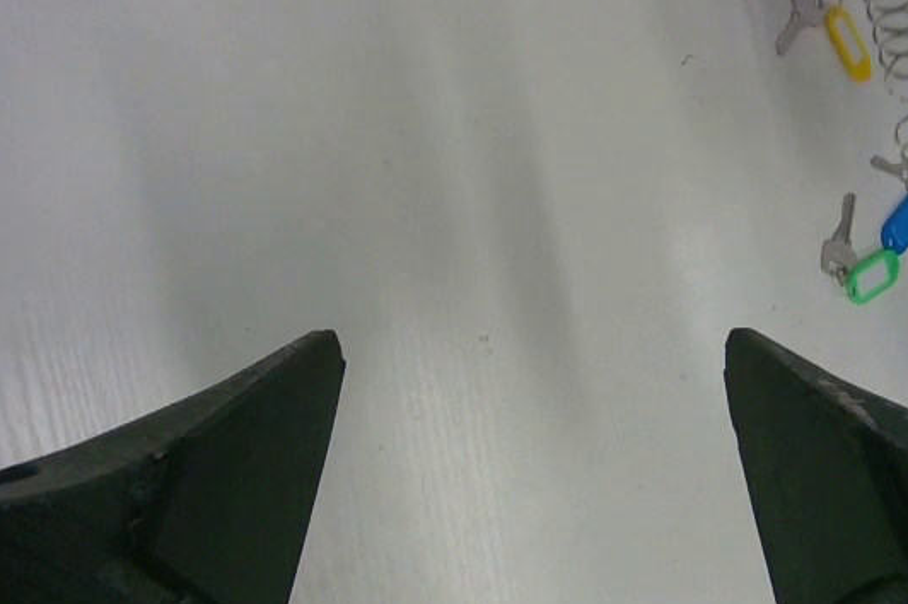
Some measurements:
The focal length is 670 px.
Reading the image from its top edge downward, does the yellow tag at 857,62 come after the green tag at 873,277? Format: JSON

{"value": "no"}

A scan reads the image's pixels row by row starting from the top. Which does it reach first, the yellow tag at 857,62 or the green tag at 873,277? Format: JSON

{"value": "the yellow tag"}

